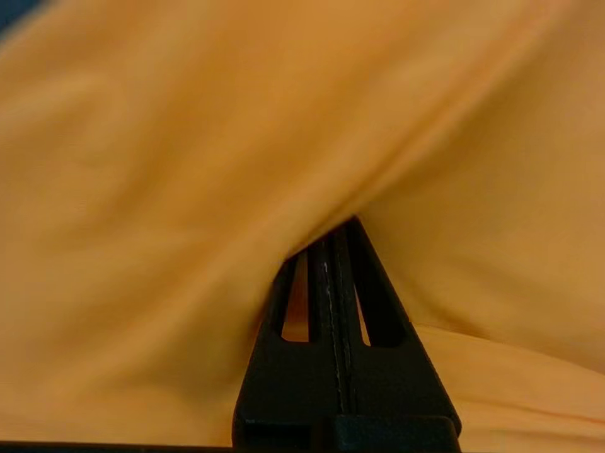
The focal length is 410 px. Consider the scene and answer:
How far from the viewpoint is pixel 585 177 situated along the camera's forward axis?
0.140 metres

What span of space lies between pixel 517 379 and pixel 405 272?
0.058 metres

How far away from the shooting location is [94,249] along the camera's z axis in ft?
0.417

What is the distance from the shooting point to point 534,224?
144 millimetres

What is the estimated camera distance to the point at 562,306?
143 mm

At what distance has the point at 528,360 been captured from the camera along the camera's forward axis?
147mm

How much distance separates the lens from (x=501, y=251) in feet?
0.470

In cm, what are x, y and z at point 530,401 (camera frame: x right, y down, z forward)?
(8.0, 6.1, 14.4)

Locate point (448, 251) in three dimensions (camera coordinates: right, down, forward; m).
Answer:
(0.049, 0.009, 0.139)

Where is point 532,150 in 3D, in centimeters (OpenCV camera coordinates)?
(7.5, -2.5, 13.6)

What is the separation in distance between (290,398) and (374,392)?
1.6 cm

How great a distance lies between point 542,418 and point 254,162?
132mm

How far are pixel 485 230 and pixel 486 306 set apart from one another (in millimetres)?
27

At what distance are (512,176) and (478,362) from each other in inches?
2.57

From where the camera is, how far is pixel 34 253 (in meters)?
0.126

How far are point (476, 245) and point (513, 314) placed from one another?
0.029 meters

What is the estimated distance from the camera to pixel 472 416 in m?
0.139

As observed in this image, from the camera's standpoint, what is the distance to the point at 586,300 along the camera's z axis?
14.3 cm
